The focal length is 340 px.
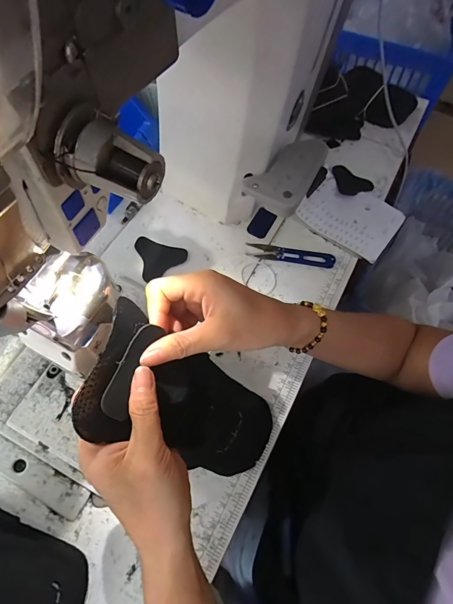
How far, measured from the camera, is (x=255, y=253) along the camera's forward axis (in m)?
0.463

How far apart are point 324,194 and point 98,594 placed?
530mm

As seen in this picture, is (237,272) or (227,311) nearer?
(227,311)

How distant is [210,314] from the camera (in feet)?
0.829

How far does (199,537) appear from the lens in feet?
1.083

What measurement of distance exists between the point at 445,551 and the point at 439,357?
0.175 m

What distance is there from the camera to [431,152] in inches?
51.12

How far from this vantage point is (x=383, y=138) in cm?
54.6

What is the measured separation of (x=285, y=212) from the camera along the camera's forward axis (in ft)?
1.302

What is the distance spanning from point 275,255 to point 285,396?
185 millimetres

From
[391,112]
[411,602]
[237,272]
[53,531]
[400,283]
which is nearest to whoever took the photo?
[411,602]

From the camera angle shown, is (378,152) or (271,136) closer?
(271,136)

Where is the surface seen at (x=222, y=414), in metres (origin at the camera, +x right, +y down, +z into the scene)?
(-0.004, 0.102, 0.313)

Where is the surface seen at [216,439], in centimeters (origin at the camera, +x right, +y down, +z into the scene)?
(-0.9, 12.4, 31.0)

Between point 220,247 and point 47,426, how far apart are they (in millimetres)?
291

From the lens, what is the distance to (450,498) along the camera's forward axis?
0.215 metres

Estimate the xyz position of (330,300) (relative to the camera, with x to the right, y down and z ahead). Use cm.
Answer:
(13.2, -0.2, 43.9)

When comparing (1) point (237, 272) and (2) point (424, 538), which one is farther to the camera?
(1) point (237, 272)

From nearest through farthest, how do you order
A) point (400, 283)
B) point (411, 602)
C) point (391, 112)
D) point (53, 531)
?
1. point (411, 602)
2. point (53, 531)
3. point (391, 112)
4. point (400, 283)

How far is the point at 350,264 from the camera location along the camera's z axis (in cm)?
45.6

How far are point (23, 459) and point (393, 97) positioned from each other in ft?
2.234

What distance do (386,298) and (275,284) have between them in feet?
0.965

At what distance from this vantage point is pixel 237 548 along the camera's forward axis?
0.485 m
